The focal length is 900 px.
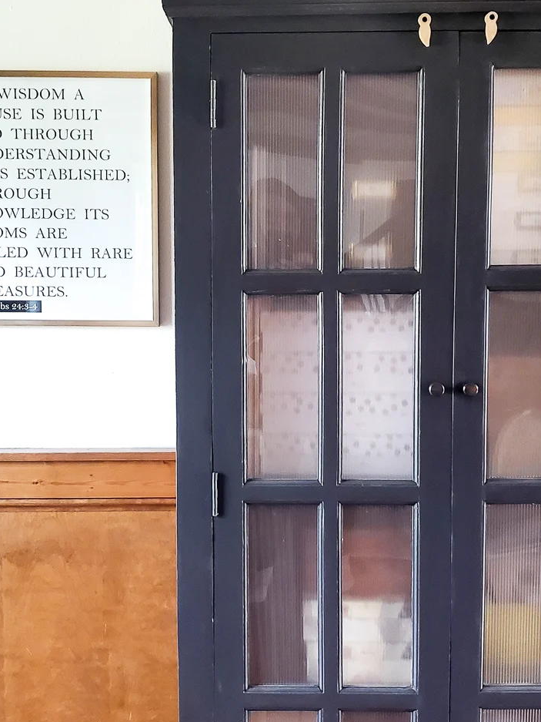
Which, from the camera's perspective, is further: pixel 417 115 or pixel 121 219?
pixel 121 219

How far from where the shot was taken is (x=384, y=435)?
1.68 m

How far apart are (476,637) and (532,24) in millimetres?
1118

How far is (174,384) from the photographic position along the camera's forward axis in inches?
76.2

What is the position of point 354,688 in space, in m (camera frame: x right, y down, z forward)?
(0.16, 0.62, 1.71)

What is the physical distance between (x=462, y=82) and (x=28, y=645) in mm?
1603

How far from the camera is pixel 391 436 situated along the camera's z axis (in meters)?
1.68

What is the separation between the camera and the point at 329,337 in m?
1.65

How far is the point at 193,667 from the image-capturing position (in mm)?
1710

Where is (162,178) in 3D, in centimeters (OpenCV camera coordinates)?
(-25, -43, 211)

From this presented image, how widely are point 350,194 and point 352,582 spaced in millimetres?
725

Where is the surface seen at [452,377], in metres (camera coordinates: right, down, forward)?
(0.33, 0.03, 1.65)

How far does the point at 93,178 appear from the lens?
6.89ft

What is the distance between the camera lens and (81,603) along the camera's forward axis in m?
2.16

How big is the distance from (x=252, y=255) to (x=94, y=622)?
1.05 m

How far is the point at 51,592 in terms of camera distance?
2.17m

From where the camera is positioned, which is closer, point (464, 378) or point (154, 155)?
point (464, 378)

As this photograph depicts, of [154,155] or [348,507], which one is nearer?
[348,507]

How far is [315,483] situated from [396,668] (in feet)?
1.29

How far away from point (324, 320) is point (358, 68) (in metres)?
0.45

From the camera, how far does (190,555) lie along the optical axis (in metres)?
1.69
